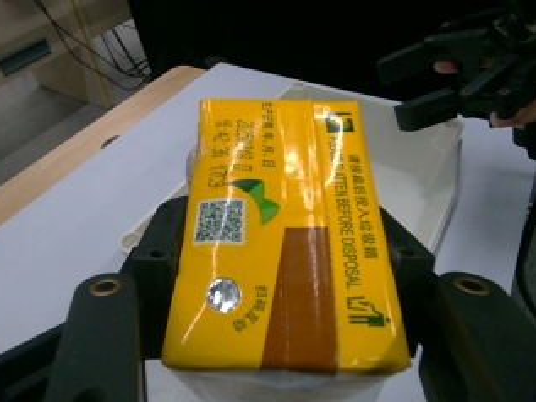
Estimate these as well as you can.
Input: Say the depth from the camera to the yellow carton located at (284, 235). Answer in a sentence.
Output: Seen from the camera, the yellow carton located at (284, 235) lies at a depth of 7.8 cm.
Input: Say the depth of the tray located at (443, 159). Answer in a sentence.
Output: Seen from the camera, the tray located at (443, 159) lies at a depth of 36.0 cm.
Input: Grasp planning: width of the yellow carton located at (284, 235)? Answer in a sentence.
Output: The true width of the yellow carton located at (284, 235) is 4.2 cm.
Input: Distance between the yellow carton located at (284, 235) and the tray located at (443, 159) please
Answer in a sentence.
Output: The real-world distance between the yellow carton located at (284, 235) and the tray located at (443, 159) is approximately 35.1 cm.
